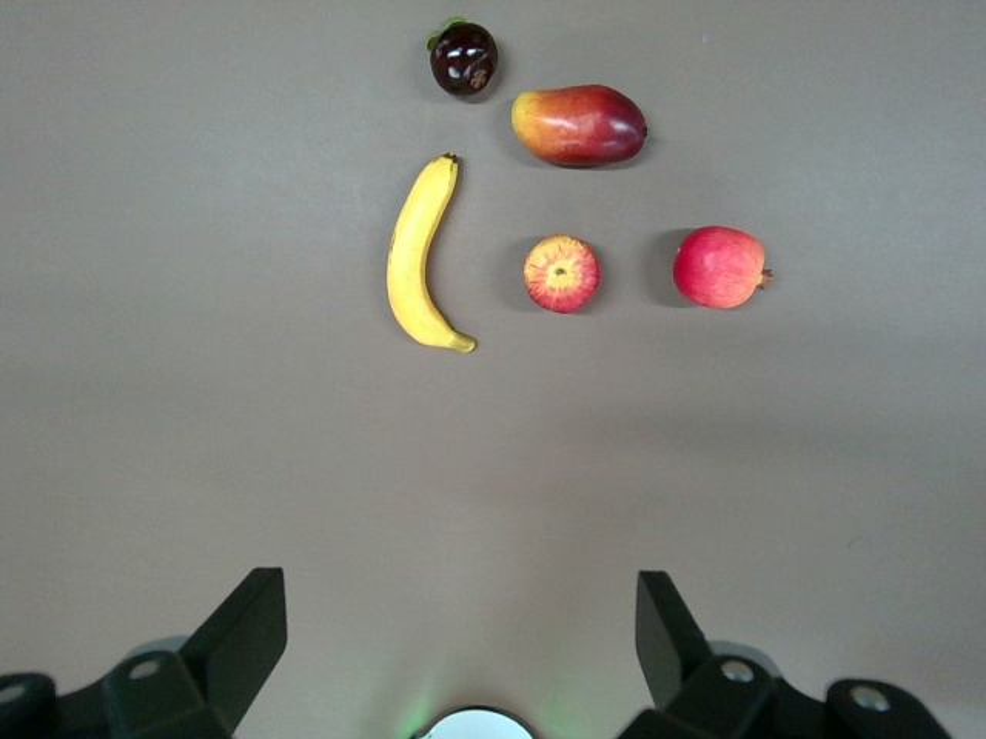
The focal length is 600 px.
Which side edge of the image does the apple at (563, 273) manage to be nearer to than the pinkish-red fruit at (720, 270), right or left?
left
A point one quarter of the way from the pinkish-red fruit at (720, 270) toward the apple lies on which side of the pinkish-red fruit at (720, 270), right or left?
left
